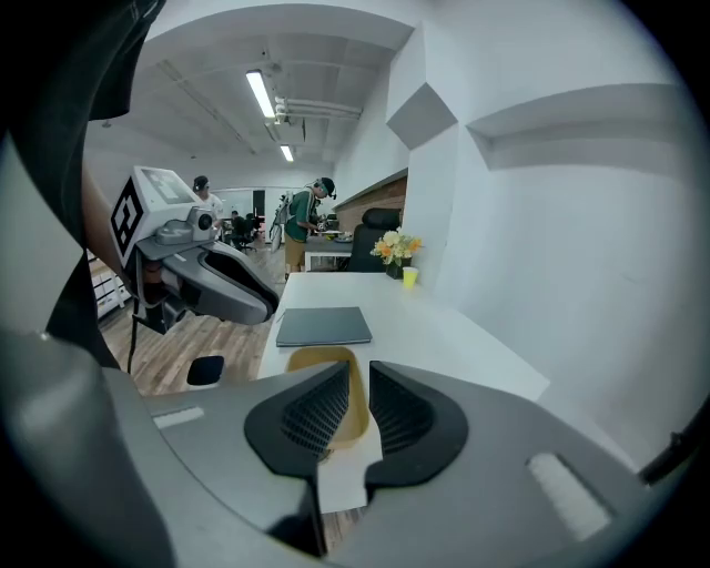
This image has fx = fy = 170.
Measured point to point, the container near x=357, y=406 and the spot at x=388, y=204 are 167 centimetres apart.
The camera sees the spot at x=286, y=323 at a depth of 40 centimetres.
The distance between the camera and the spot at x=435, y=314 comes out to 51 centimetres.
